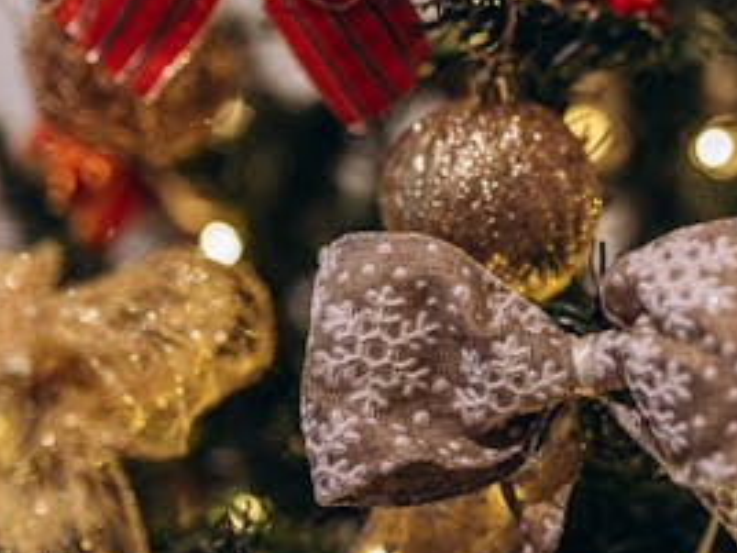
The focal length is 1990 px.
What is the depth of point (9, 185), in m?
0.761
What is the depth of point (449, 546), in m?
0.563
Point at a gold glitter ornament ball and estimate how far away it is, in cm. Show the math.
Location: (496, 191)
Edges: (394, 144), (592, 237)
Span in the image = sqrt((592 - 394)**2 + (237 - 144)**2) = 219 px
Real span ~ 6.2 cm
Depth = focal length * real span / span in the image = 1990 * 6.2 / 219 = 56.3 cm
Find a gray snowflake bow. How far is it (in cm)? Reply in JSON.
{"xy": [694, 403], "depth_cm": 49.2}
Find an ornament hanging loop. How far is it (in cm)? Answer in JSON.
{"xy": [504, 42], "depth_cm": 57.1}
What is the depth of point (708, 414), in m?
0.490
